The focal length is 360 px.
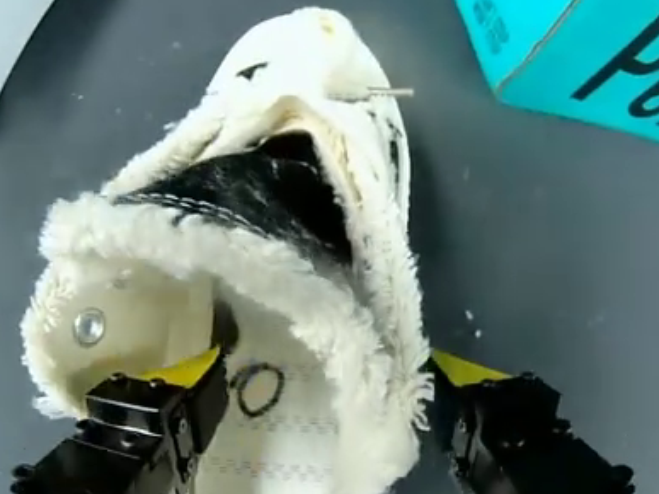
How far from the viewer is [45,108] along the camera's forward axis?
171 mm

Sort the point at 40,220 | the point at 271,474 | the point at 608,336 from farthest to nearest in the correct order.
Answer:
the point at 608,336 → the point at 40,220 → the point at 271,474

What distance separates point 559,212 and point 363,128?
0.165 meters

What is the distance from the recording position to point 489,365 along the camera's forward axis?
0.555ft

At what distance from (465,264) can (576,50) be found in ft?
0.449

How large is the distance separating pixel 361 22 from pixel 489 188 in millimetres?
134

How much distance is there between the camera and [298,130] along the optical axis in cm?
9.3

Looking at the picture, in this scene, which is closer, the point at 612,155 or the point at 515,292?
the point at 515,292

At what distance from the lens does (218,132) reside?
0.092 meters

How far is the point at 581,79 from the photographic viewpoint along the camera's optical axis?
0.161 meters

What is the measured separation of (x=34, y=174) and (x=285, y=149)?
182mm

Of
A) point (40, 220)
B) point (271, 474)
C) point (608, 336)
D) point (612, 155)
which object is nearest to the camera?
point (271, 474)

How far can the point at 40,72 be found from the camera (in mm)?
175

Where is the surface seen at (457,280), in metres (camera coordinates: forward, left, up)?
(0.176, -0.065, -0.017)

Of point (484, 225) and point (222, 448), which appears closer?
point (222, 448)

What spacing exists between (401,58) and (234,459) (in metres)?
0.238

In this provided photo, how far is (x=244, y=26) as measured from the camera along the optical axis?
0.643 feet

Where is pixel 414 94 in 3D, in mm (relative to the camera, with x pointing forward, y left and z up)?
(195, -50, 89)

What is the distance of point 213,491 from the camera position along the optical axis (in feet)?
0.433

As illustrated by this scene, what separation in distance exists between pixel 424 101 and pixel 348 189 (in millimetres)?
139

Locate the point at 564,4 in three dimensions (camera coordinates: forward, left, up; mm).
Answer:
(115, -113, 114)

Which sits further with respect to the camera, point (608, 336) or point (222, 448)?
point (608, 336)

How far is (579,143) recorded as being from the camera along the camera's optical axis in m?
0.204
